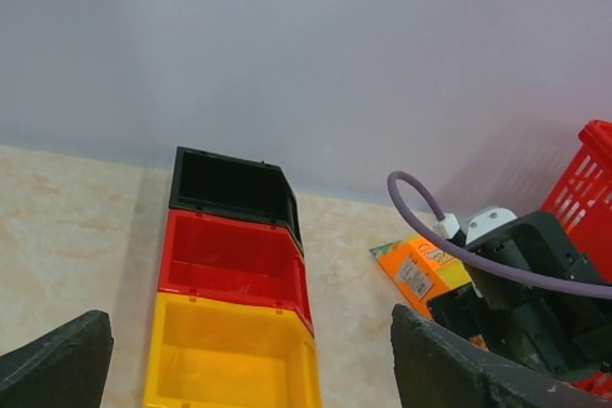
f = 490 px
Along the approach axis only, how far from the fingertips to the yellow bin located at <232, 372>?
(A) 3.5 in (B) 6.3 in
B

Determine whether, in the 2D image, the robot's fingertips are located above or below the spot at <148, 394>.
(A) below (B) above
B

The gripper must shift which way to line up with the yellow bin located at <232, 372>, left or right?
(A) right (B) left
B

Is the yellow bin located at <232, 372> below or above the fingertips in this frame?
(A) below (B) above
A

